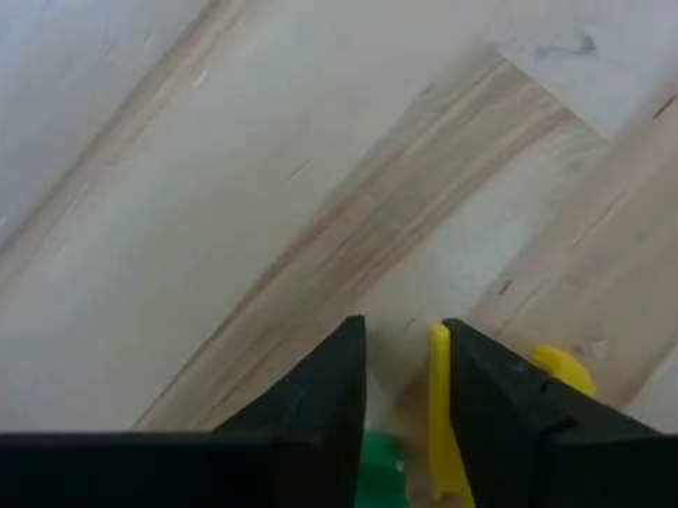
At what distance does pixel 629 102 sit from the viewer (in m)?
0.113

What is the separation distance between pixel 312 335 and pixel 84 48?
88 millimetres

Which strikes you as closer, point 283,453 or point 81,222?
point 283,453

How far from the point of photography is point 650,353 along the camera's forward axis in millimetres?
114

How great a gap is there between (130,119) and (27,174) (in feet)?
0.091

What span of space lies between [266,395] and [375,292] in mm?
50

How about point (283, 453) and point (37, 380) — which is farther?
point (37, 380)

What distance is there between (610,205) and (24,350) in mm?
150

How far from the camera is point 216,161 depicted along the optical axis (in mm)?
113

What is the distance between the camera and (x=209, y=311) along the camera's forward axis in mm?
114

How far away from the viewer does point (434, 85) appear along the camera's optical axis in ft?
0.368

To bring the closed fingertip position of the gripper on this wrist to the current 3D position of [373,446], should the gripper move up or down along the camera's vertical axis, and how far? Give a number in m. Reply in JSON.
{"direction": "down", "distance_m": 0.025}

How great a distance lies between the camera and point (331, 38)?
0.112 meters

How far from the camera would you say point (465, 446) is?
0.086 meters

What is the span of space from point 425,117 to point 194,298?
2.84 inches

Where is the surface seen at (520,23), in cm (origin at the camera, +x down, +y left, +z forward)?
(-5.8, -4.5, 11.2)

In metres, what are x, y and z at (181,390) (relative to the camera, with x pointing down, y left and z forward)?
(0.034, 0.039, 0.115)

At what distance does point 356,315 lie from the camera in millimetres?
113

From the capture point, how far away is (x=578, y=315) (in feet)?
0.374

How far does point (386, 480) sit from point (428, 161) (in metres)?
0.077

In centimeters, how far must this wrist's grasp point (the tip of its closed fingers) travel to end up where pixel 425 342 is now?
0.7

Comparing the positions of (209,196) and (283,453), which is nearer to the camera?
(283,453)

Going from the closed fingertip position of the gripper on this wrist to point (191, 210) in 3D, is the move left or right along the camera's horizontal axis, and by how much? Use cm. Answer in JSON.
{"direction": "left", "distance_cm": 5.2}

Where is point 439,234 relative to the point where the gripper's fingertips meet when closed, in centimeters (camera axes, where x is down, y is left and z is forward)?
(-2.5, -0.9, 0.5)

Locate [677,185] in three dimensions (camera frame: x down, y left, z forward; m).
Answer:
(-0.018, -0.088, 0.113)
